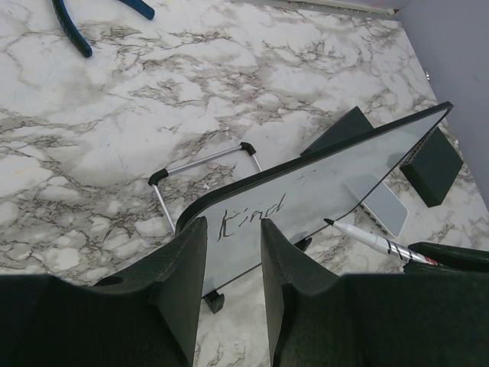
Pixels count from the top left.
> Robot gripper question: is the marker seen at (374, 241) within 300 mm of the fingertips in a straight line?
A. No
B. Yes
B. Yes
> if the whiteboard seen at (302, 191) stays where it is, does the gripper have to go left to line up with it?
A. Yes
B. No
B. No
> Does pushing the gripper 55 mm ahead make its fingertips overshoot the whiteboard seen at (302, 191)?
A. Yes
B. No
B. No
